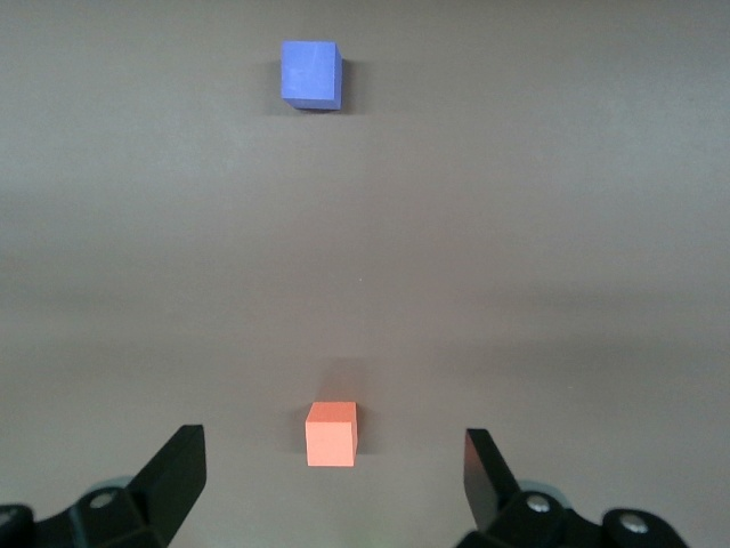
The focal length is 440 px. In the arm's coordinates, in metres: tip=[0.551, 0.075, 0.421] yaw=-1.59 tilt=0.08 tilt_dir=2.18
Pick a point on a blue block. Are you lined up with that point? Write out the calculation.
Blue block: at (310, 63)
Spot straight below the gripper: (378, 267)
Gap right in the picture ≈ -0.071 m
Gap up in the picture ≈ 0.238 m
Picture right, in the arm's axes = (cos(yaw), sin(yaw)) = (cos(-1.59), sin(-1.59)) = (-0.019, -1.000)
Picture up, in the arm's axes = (-sin(yaw), cos(yaw)) = (1.000, -0.019)
Move = gap right × picture right + gap up × picture up = -0.071 × (-0.019, -1.000) + 0.238 × (1.000, -0.019) = (0.239, 0.066) m
Goal = tip + move = (0.551, 0.075) + (0.239, 0.066) = (0.790, 0.141) m
Distance to move = √(0.239² + 0.066²) = 0.248 m
Lined up (within 0.02 m)? 0.248 ≥ 0.02, so no
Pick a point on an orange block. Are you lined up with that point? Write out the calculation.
Orange block: at (331, 427)
Spot straight below the gripper: (378, 267)
Gap right in the picture ≈ -0.059 m
Gap up in the picture ≈ -0.199 m
Picture right, in the arm's axes = (cos(yaw), sin(yaw)) = (cos(-1.59), sin(-1.59)) = (-0.019, -1.000)
Picture up, in the arm's axes = (-sin(yaw), cos(yaw)) = (1.000, -0.019)
Move = gap right × picture right + gap up × picture up = -0.059 × (-0.019, -1.000) + (-0.199) × (1.000, -0.019) = (-0.198, 0.063) m
Goal = tip + move = (0.551, 0.075) + (-0.198, 0.063) = (0.353, 0.138) m
Distance to move = √((-0.198)² + 0.063²) = 0.208 m
Lined up (within 0.02 m)? 0.208 ≥ 0.02, so no
